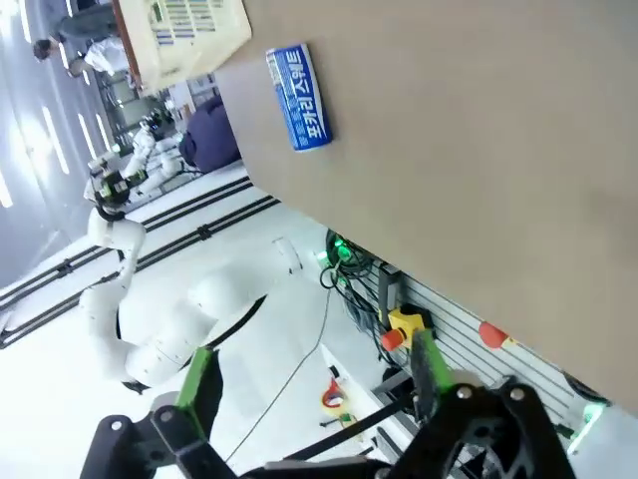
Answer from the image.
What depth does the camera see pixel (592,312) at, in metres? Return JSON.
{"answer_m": 0.206}
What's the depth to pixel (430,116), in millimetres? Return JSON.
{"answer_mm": 287}
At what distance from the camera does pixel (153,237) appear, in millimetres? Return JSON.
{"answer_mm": 1419}
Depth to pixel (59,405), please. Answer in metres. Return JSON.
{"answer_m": 1.255}
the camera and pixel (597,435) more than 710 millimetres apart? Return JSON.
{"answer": false}
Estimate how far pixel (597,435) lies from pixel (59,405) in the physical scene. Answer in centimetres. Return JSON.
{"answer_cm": 192.6}
